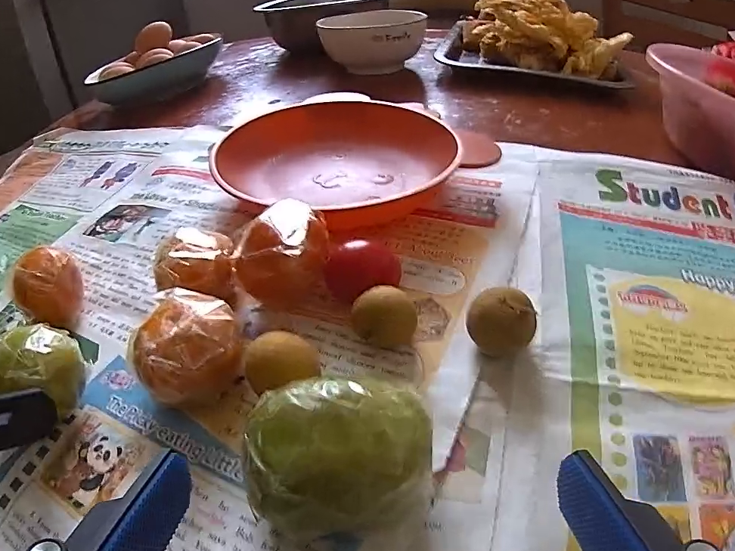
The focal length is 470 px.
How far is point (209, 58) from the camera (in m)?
0.457
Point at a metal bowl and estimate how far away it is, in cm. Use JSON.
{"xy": [293, 19], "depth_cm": 45.9}
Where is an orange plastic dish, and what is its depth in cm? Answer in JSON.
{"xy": [369, 162], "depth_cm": 27.6}
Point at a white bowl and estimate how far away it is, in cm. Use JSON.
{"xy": [373, 43], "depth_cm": 38.1}
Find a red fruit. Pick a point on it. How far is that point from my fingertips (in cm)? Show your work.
Where the fingertips would meet: at (378, 457), depth ≈ 12.9 cm
Red fruit: at (361, 264), depth ≈ 17.9 cm
Ahead = object depth - fingertip depth = 17.9 - 12.9 = 5.0 cm
Right of the fingertips ≈ -0.6 cm
Down from the fingertips ≈ -6.1 cm
Straight-line distance = √(ahead² + right² + down²) = √(5.0² + (-0.6)² + (-6.1)²) = 7.9 cm
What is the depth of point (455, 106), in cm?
34.9
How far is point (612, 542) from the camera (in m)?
0.078
